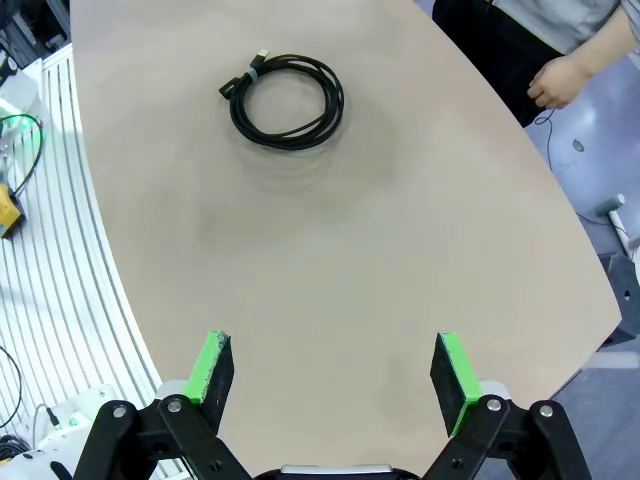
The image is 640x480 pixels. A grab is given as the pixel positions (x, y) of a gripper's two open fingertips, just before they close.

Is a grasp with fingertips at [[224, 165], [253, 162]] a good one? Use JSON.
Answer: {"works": false, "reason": "misses"}

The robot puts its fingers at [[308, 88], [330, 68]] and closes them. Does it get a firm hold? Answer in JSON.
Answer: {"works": true}

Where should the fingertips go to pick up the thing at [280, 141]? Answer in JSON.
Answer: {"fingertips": [[225, 108], [251, 105]]}

